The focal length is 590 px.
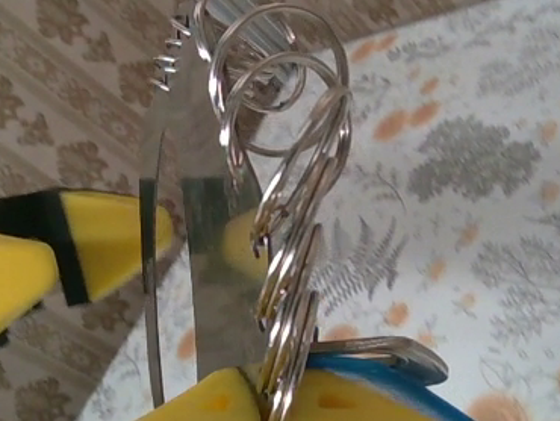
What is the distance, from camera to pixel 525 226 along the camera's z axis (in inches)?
15.90

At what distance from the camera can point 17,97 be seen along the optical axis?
0.734m

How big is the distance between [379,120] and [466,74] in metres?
0.102

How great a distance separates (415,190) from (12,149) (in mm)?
510

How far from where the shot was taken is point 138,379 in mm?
660

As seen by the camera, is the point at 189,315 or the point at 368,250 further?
the point at 189,315

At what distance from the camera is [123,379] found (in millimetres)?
687

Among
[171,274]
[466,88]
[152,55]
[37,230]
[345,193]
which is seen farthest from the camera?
[152,55]

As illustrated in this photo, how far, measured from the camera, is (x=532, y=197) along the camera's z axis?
0.414m

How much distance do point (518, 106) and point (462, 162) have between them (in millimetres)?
63

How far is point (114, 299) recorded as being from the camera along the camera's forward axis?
816 mm

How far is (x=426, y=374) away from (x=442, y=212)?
38.6 centimetres

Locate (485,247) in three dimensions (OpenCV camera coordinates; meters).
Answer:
(0.143, 0.026, 0.418)

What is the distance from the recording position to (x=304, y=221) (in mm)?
83

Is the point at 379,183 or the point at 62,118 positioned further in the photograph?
the point at 62,118

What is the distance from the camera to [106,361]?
814 mm

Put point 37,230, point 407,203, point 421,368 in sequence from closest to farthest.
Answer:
point 421,368 < point 37,230 < point 407,203

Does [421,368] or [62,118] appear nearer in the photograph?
[421,368]

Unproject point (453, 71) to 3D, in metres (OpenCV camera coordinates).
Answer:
(0.167, -0.134, 0.568)

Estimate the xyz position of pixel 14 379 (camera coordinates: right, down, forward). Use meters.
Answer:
(-0.336, 0.213, 0.748)

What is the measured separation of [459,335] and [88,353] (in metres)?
0.563

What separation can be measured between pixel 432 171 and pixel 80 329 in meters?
0.524

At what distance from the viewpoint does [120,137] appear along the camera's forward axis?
81.1 centimetres
